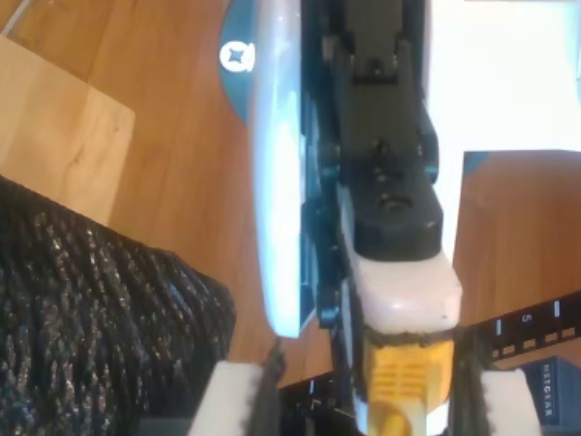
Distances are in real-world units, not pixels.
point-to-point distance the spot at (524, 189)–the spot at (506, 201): 10.9 cm.
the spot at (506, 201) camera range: 243.4 cm.
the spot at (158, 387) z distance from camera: 61.8 cm.
